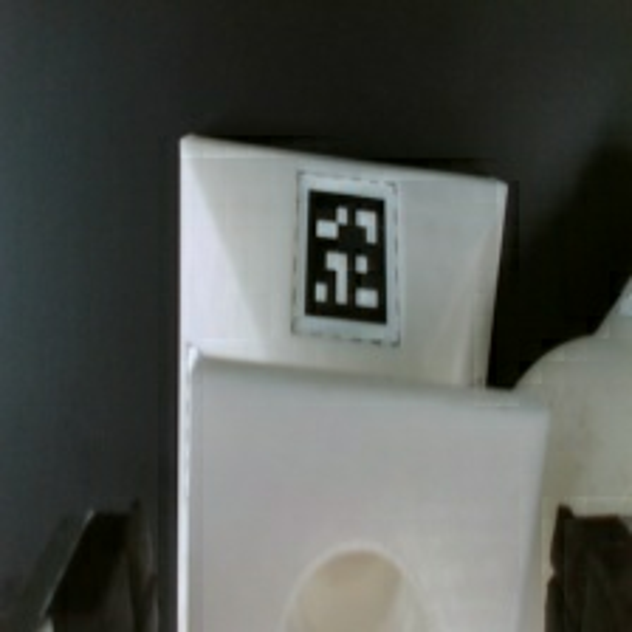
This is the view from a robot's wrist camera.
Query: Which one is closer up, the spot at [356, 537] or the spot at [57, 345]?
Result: the spot at [356, 537]
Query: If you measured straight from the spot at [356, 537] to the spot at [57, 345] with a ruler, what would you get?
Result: 10.2cm
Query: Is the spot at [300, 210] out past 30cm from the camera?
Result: no
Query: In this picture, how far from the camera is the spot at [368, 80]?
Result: 12.6cm
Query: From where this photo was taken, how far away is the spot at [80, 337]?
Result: 13.1cm
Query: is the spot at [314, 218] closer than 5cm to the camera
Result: no
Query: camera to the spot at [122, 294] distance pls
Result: 13.0cm
